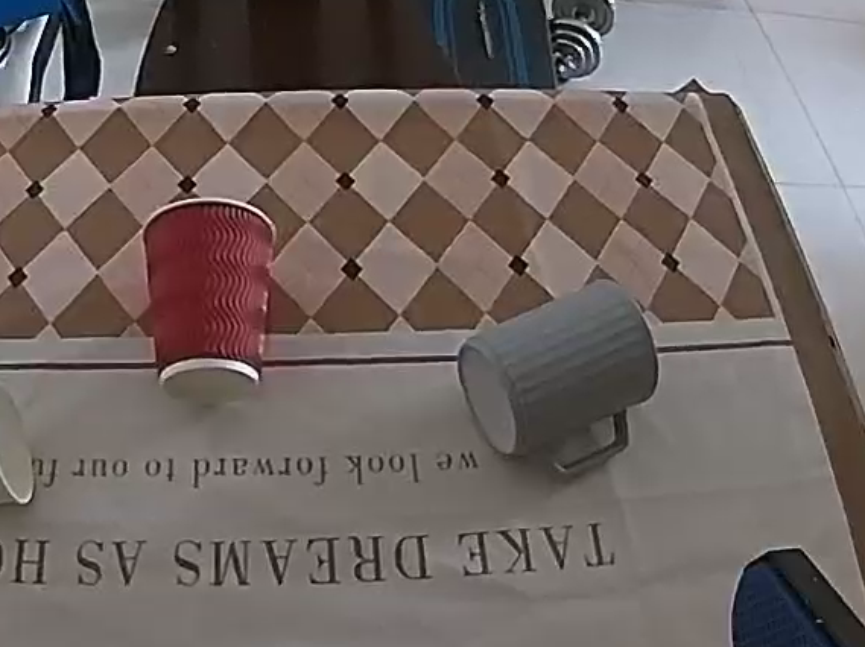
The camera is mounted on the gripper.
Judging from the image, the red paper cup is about 12.8 centimeters long.
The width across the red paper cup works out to 7.6 centimeters.
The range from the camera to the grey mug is 54.5 centimeters.
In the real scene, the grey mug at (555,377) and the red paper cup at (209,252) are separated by 22.8 centimeters, point to point.
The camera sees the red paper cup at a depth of 59.0 centimeters.
